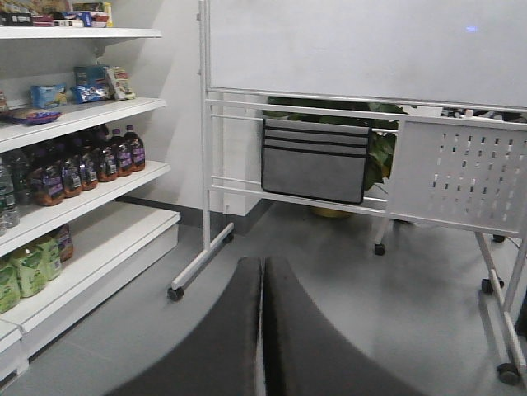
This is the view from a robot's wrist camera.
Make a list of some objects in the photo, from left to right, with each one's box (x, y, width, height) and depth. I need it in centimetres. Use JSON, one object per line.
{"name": "white shelf", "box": [0, 97, 166, 56], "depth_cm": 141.4}
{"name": "white shelf", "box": [0, 161, 170, 95], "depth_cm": 131.9}
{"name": "white shelf", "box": [0, 202, 180, 131], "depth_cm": 173.2}
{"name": "white shelf", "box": [0, 26, 161, 14], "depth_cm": 137.7}
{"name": "clear plastic bottle", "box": [2, 148, 31, 57], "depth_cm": 138.2}
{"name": "green snack bag", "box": [9, 245, 37, 52], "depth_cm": 133.1}
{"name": "dark plastic bottle", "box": [28, 147, 37, 59], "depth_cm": 139.7}
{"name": "blue snack box", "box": [30, 83, 37, 26], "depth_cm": 157.6}
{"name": "green snack bag", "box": [31, 235, 31, 45], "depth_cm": 140.8}
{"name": "dark plastic bottle", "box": [55, 141, 27, 57], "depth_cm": 148.7}
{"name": "dark plastic bottle", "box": [66, 133, 32, 58], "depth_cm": 155.3}
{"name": "dark plastic bottle", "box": [91, 127, 27, 55], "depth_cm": 164.7}
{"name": "dark plastic bottle", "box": [110, 129, 23, 48], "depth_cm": 168.3}
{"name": "dark plastic bottle", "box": [124, 125, 22, 47], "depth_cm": 176.9}
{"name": "metal rolling rack", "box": [168, 2, 359, 382], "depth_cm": 136.1}
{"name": "whiteboard", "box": [208, 0, 319, 109], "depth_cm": 124.4}
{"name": "white perforated panel", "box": [389, 122, 138, 111], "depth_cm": 136.7}

